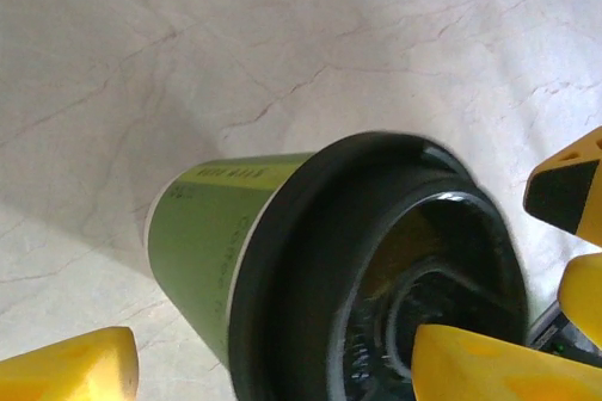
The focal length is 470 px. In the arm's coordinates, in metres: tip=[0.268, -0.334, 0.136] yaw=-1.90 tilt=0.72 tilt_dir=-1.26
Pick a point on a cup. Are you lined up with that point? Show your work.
Cup: pixel (212, 245)
Going straight down, the gripper lands at: (259, 343)
Gap right in the picture ~ 0.006 m (measured in the arm's xy plane; from this camera angle, the point appears left of the landing spot)
Gap up in the picture ~ 0.015 m
Picture right, in the arm's axes = (cos(yaw), sin(yaw)) = (cos(-1.90), sin(-1.90)) = (-0.323, -0.946)
Picture up, in the arm's axes = (-sin(yaw), cos(yaw)) = (0.946, -0.323)
Move = gap right * picture right + gap up * picture up = 0.006 * (-0.323, -0.946) + 0.015 * (0.946, -0.323) = (0.012, -0.011) m
New position = tip + move = (0.268, -0.334) + (0.012, -0.011) = (0.280, -0.345) m
Distance to move = sqrt(0.012**2 + (-0.011)**2) = 0.016 m
Lined up (within 0.02 m)? 0.016 < 0.02, so yes
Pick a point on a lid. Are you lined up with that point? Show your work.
Lid: pixel (373, 292)
Going straight down, the gripper lands at: (259, 343)
Gap right in the picture ~ 0.021 m
Gap up in the picture ~ 0.010 m
Picture right, in the arm's axes = (cos(yaw), sin(yaw)) = (cos(-1.90), sin(-1.90)) = (-0.323, -0.946)
Picture up, in the arm's axes = (-sin(yaw), cos(yaw)) = (0.946, -0.323)
Move = gap right * picture right + gap up * picture up = 0.021 * (-0.323, -0.946) + 0.010 * (0.946, -0.323) = (0.003, -0.023) m
New position = tip + move = (0.268, -0.334) + (0.003, -0.023) = (0.271, -0.357) m
Distance to move = sqrt(0.003**2 + (-0.023)**2) = 0.023 m
Lined up (within 0.02 m)? 0.023 >= 0.02, so no
